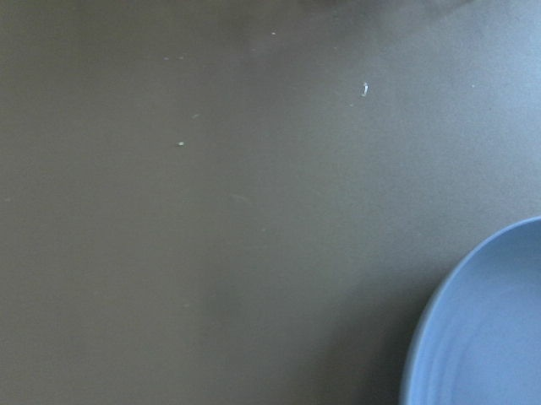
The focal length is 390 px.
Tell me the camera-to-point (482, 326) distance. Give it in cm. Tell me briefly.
Approximately 22.3 centimeters.

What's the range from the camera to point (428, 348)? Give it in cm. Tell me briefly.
20.3 centimeters, roughly.

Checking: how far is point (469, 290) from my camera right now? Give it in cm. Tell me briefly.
Approximately 21.9 centimeters.

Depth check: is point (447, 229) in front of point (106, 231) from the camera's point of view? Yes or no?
No

